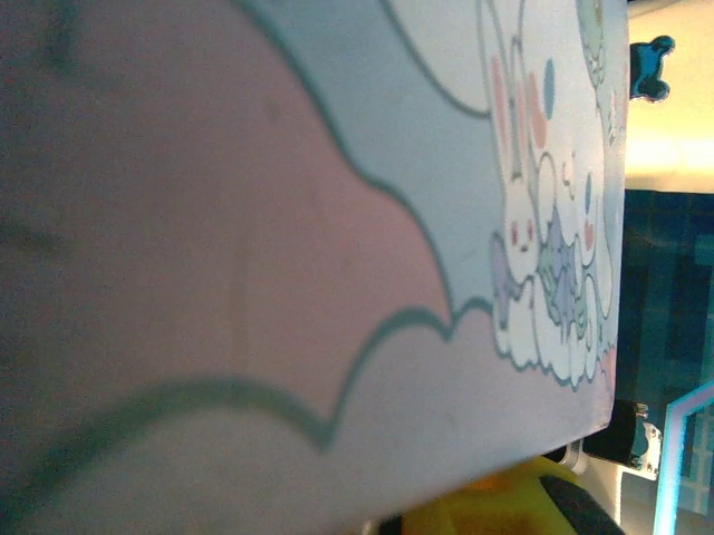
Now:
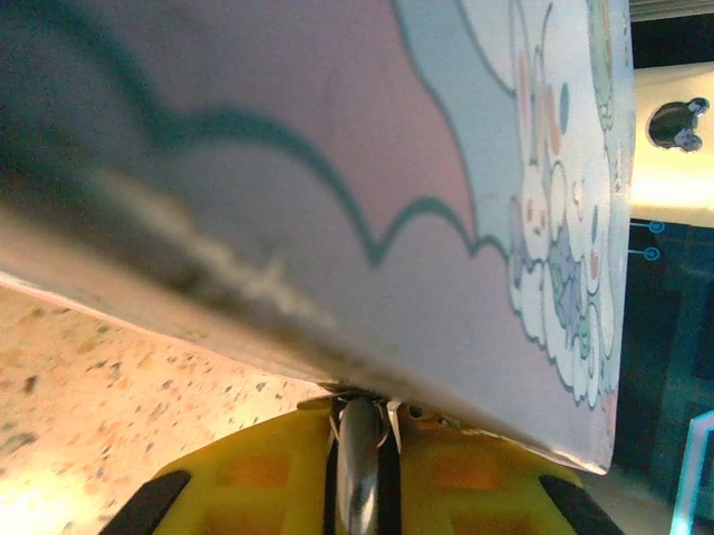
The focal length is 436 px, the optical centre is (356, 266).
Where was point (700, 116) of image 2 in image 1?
[664, 58]
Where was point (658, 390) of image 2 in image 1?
[631, 376]
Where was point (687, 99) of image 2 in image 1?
[649, 39]
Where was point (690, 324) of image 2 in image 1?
[659, 302]
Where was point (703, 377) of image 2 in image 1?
[677, 358]
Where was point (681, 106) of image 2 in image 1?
[642, 47]
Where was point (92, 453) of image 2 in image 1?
out of view
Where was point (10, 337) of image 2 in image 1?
out of view
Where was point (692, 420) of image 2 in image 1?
[668, 406]
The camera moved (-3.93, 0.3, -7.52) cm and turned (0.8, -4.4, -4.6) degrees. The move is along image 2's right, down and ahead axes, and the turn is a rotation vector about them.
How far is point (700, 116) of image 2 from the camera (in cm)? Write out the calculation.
In image 1: (664, 58)
Lens distortion: small
Without the rotation = (664, 58) rotated by (-0.8, 4.4, 4.6) degrees = (732, 81)
Parallax in y = 81 - 116 = -35 px
Pixels from centre = 81 - 266 = -185 px
Depth = (focal length * move down - pixels from centre * move ahead) / parallax = (436 * 0.3 - (-185) * (-7.52)) / (-35) = (130.8 - 1391.2) / (-35) = -1260.4 / (-35) = 36.0 cm
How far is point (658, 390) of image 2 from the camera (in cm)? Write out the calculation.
In image 1: (631, 376)
Lens distortion: small
Without the rotation = (631, 376) rotated by (-0.8, 4.4, 4.6) degrees = (671, 413)
Parallax in y = 413 - 390 = 23 px
Pixels from centre = 413 - 266 = 147 px
Depth = (focal length * move down - pixels from centre * move ahead) / parallax = (436 * 0.3 - 147 * (-7.52)) / 23 = (130.8 - (-1105.44)) / 23 = 1236.24 / 23 = 53.7 cm
